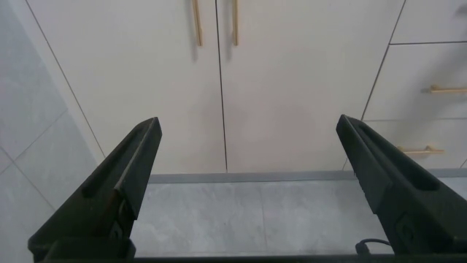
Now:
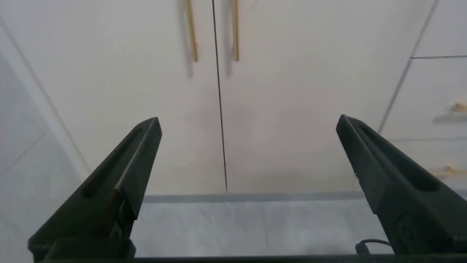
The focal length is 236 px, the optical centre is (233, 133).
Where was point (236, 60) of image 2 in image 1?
[235, 44]
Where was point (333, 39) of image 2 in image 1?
[320, 26]
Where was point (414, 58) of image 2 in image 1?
[391, 44]
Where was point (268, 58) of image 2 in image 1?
[263, 43]
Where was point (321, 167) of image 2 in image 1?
[313, 147]
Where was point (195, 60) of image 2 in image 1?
[200, 44]
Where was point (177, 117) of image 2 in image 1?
[183, 98]
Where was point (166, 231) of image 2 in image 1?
[170, 208]
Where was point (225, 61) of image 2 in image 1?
[226, 46]
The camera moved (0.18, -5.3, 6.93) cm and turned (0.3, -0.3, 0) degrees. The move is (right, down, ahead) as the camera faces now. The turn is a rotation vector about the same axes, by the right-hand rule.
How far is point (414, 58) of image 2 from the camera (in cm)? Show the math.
In image 1: (391, 44)
Lens distortion: small
With the camera's turn undone = (391, 44) rotated by (-0.3, 0.3, 0) degrees = (392, 45)
Shift in x = 392 - 414 = -22 px
Pixels from centre = 392 - 233 = 159 px
Depth = (focal length × move right - pixels from centre × move ahead) / shift = (236 × 0.18 - 159 × 6.93) / (-22) = (42.48 - 1101.87) / (-22) = -1059.39 / (-22) = 48.2 cm
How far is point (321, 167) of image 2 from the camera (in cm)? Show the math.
In image 1: (313, 147)
Lens distortion: small
With the camera's turn undone = (313, 147) rotated by (-0.3, 0.3, 0) degrees = (314, 148)
Shift in y = 148 - 167 = -19 px
Pixels from centre = 148 - 133 = 15 px
Depth = (focal length × move down - pixels from centre × move ahead) / shift = (236 × (-5.3) - 15 × 6.93) / (-19) = (-1250.8 - 103.95) / (-19) = -1354.75 / (-19) = 71.3 cm
